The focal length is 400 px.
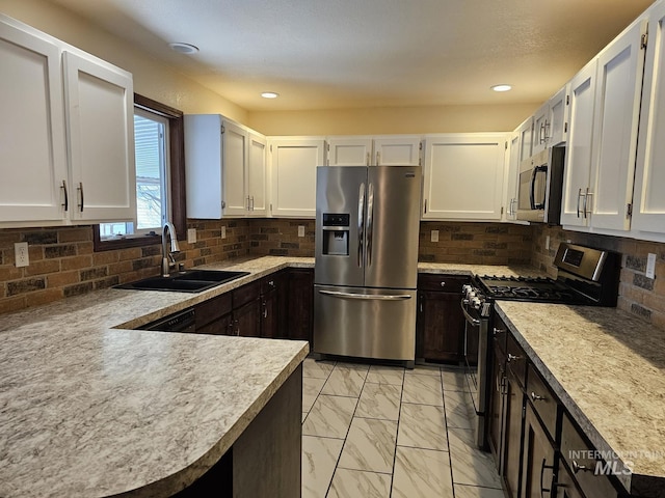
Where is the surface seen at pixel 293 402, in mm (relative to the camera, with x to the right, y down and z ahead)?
(-142, 557, 1453)

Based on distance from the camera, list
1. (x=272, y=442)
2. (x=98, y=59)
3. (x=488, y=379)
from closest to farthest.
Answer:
1. (x=272, y=442)
2. (x=98, y=59)
3. (x=488, y=379)

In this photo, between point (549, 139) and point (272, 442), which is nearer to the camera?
point (272, 442)

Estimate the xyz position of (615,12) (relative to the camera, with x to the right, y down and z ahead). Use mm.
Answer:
(1449, -1210, 2045)

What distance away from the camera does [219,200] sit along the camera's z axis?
127 inches

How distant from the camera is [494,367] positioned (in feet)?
7.43

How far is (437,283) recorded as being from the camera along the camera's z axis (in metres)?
3.56

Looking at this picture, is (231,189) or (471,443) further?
(231,189)

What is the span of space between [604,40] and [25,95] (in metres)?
3.01

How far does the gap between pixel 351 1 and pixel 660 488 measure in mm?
2180

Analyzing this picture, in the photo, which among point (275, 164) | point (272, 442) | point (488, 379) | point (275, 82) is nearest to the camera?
point (272, 442)

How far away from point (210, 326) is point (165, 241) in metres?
0.78

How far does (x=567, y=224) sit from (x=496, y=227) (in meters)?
1.98

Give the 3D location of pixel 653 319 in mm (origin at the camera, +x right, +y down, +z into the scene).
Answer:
(1446, 316, 1803)

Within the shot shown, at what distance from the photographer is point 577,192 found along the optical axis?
77.8 inches

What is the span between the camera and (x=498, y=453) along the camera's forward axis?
2.07 meters

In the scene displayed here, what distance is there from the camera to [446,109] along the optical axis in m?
3.98

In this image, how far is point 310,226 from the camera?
4398 millimetres

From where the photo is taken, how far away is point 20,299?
6.27 feet

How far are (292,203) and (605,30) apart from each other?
278 cm

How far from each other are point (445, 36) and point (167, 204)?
2344 millimetres

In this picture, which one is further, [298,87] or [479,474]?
[298,87]

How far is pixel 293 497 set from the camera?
148 cm
